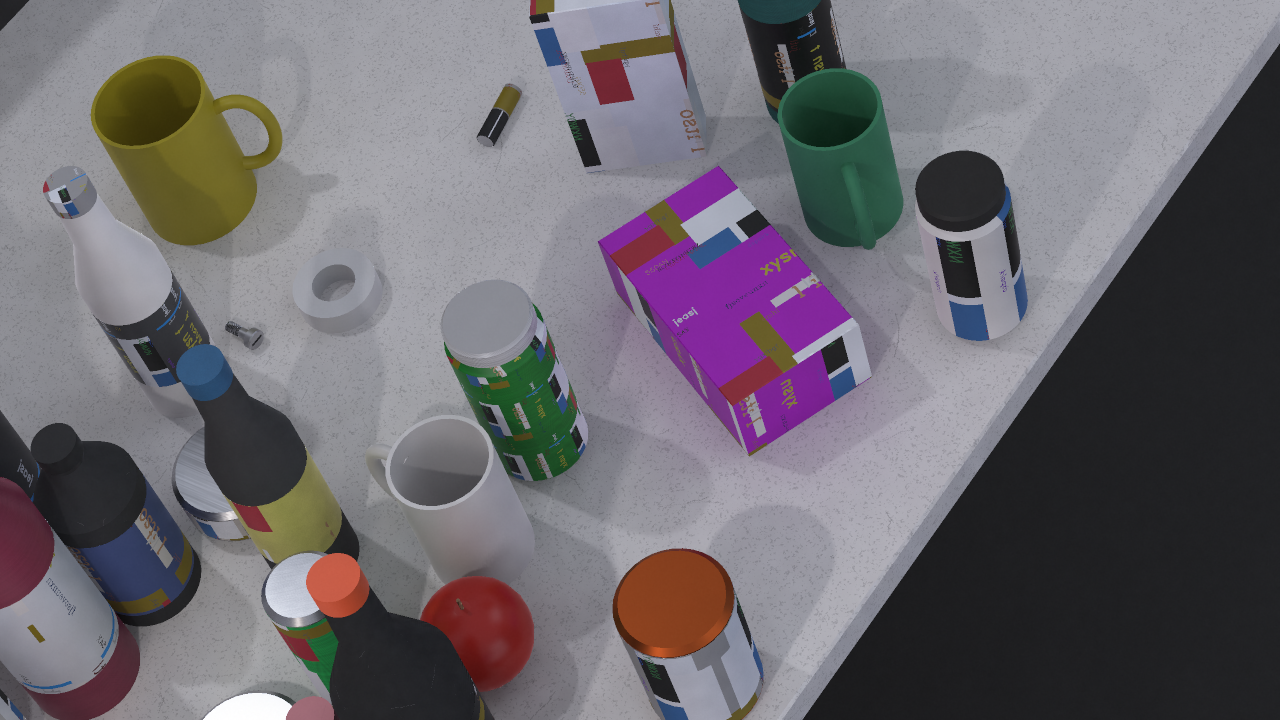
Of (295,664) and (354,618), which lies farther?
(295,664)

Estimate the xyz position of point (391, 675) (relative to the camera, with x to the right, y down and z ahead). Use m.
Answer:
(-0.137, 0.174, 1.520)

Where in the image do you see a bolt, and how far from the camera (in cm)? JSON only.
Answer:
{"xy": [245, 334], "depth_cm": 194.7}

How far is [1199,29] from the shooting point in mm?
1939

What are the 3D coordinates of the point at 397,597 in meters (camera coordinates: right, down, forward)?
(-0.159, 0.156, 1.815)

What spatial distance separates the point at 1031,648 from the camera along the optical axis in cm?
259.4

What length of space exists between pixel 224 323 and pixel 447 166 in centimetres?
19.8

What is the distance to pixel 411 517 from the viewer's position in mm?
1738

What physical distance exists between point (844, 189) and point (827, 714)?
88.1cm

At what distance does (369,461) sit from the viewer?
1.786 meters

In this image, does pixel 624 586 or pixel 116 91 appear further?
pixel 116 91

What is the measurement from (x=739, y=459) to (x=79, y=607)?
43.6 cm

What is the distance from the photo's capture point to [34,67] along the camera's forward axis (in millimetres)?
2161

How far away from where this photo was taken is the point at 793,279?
5.948ft

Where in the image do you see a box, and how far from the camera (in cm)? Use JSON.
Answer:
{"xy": [736, 310], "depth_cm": 180.9}

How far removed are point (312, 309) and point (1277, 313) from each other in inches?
46.43

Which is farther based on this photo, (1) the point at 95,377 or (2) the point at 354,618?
(1) the point at 95,377

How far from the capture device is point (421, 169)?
2.018 metres

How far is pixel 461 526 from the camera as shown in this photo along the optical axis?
5.690 feet
